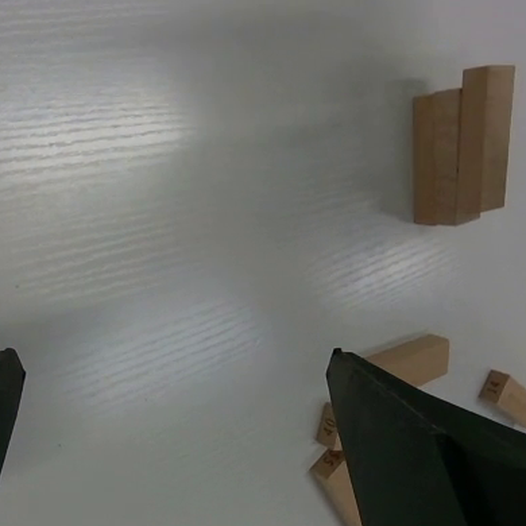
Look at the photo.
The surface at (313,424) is 0.0 centimetres above the table.
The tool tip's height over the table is 8.4 centimetres.
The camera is 20.8 centimetres above the table.
